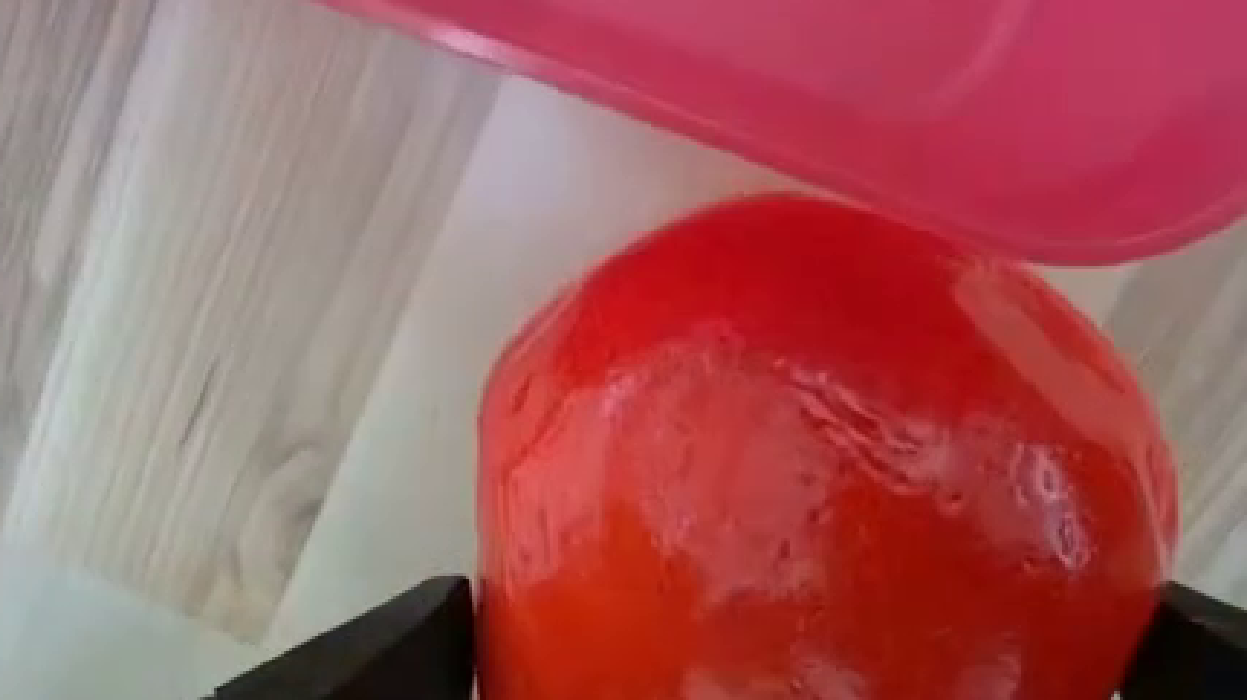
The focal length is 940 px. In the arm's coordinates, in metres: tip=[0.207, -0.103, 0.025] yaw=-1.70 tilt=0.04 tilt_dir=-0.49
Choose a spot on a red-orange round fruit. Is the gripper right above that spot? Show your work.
Red-orange round fruit: pixel (814, 568)
Spot straight below the gripper: (793, 624)
Error right in the image ≈ -0.001 m
Error up in the image ≈ 0.017 m
Image right, in the arm's axes = (cos(yaw), sin(yaw)) = (cos(-1.70), sin(-1.70)) = (-0.129, -0.992)
Image up, in the arm's axes = (-sin(yaw), cos(yaw)) = (0.992, -0.129)
Move = error right × image right + error up × image up = -0.001 × (-0.129, -0.992) + 0.017 × (0.992, -0.129) = (0.017, -0.001) m
Target = tip + move = (0.207, -0.103) + (0.017, -0.001) = (0.224, -0.104) m
Distance to move = √(0.017² + (-0.001)²) = 0.017 m
Lined up (within 0.02 m)? 0.017 < 0.02, so yes
